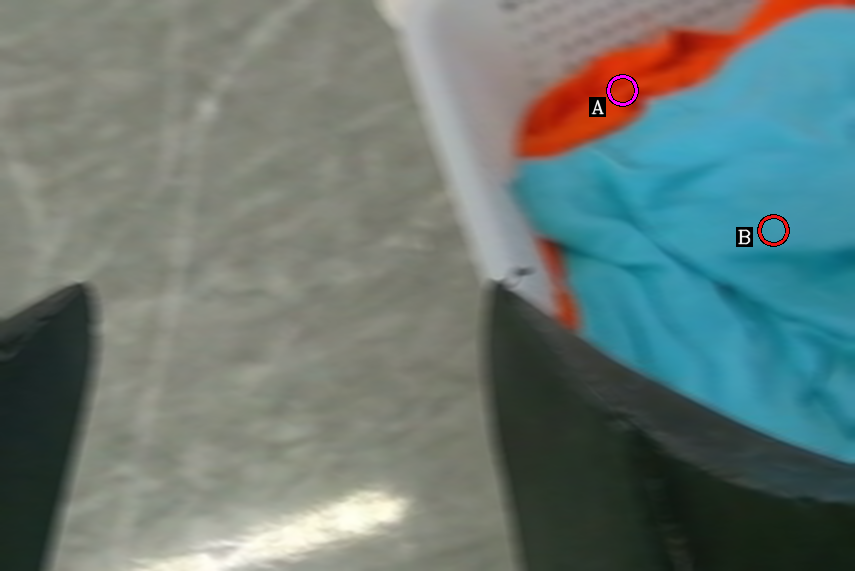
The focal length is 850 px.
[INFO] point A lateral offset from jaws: right: 15.8cm
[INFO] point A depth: 42.4cm
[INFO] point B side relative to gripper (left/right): right
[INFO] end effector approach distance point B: 12.8cm
